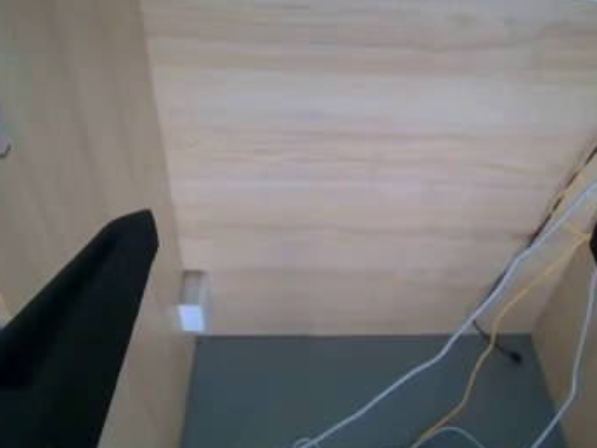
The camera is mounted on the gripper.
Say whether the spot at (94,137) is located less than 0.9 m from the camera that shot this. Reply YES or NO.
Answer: YES
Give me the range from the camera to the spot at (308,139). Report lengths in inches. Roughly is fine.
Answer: It's about 37 in away.
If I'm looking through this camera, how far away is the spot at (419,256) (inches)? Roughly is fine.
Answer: 45 in.
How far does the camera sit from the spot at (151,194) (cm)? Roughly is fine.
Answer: The spot at (151,194) sits about 88 cm away.
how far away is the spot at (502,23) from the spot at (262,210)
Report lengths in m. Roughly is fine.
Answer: I'd say 0.49 m.
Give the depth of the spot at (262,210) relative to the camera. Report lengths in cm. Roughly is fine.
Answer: Estimated at 105 cm.
